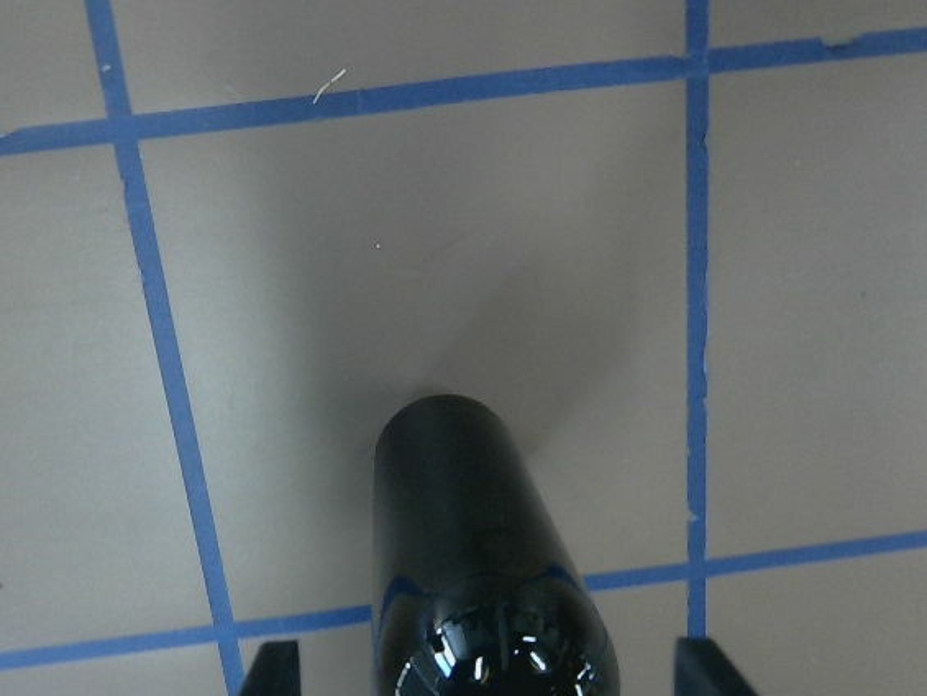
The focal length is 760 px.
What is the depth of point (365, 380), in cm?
34.7
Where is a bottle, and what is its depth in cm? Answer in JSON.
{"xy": [494, 660], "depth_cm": 17.9}
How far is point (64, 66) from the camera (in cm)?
30.3
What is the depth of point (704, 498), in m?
0.374
